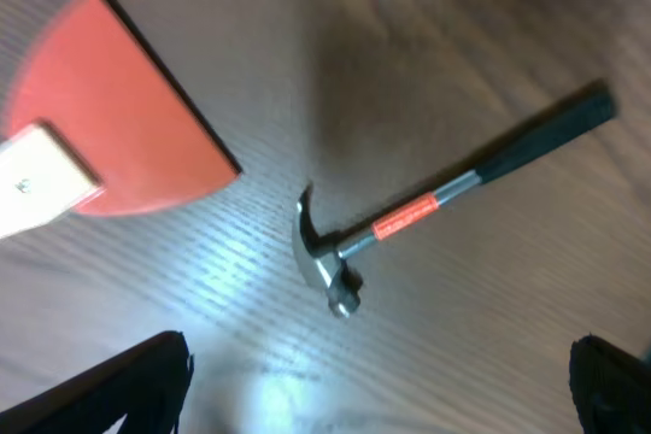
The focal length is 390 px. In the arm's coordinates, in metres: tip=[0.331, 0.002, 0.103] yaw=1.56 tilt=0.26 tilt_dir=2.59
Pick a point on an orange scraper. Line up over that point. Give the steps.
Orange scraper: at (111, 151)
Spot straight below the gripper: (351, 233)
Gap right in the image ≈ -0.110 m
Gap up in the image ≈ 0.042 m
Image right, in the arm's axes = (cos(yaw), sin(yaw)) = (cos(1.56), sin(1.56)) = (0.011, 1.000)
Image up, in the arm's axes = (-sin(yaw), cos(yaw)) = (-1.000, 0.011)
Move = gap right × image right + gap up × image up = -0.110 × (0.011, 1.000) + 0.042 × (-1.000, 0.011) = (-0.043, -0.110) m
New position = tip + move = (0.331, 0.002) + (-0.043, -0.110) = (0.288, -0.108) m
Length of the move = √((-0.043)² + (-0.110)²) = 0.118 m
Lined up before the move (within 0.02 m)? 0.118 ≥ 0.02, so no
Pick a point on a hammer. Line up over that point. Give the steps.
Hammer: at (323, 254)
Spot straight below the gripper: (351, 233)
Gap right in the image ≈ -0.015 m
Gap up in the image ≈ -0.010 m
Image right, in the arm's axes = (cos(yaw), sin(yaw)) = (cos(1.56), sin(1.56)) = (0.011, 1.000)
Image up, in the arm's axes = (-sin(yaw), cos(yaw)) = (-1.000, 0.011)
Move = gap right × image right + gap up × image up = -0.015 × (0.011, 1.000) + (-0.010) × (-1.000, 0.011) = (0.010, -0.015) m
New position = tip + move = (0.331, 0.002) + (0.010, -0.015) = (0.341, -0.013) m
Length of the move = √(0.010² + (-0.015)²) = 0.018 m
Lined up before the move (within 0.02 m)? 0.018 < 0.02, so yes
